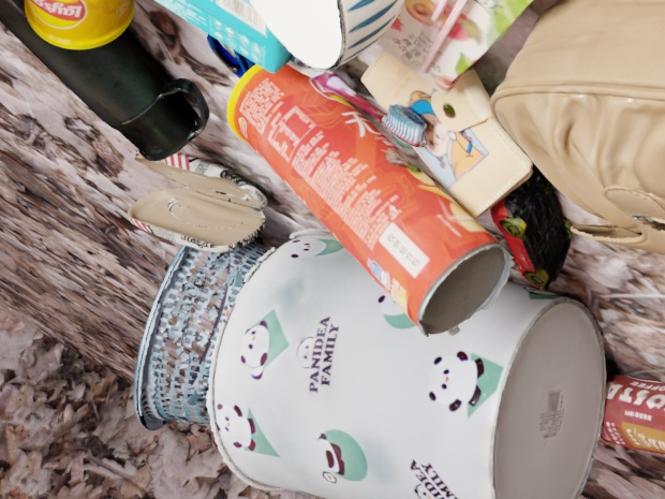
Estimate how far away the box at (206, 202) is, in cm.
94.8
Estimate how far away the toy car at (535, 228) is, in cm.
65.5
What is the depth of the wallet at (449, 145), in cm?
58.8
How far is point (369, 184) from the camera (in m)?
0.584
